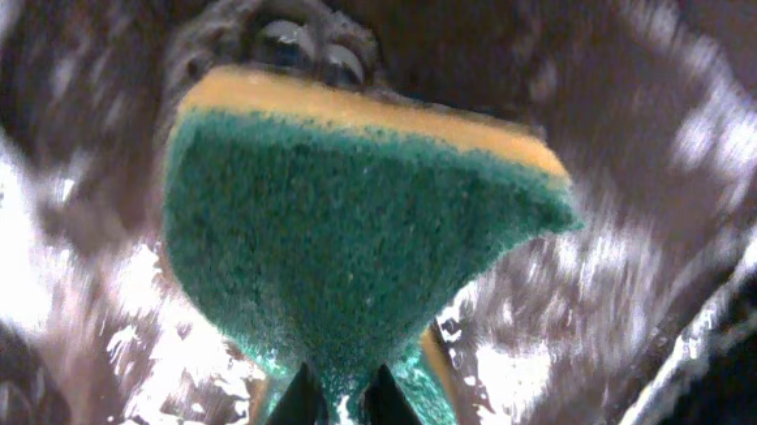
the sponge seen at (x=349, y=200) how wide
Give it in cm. ~6.3 cm
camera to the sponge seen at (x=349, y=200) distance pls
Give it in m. ~0.079 m
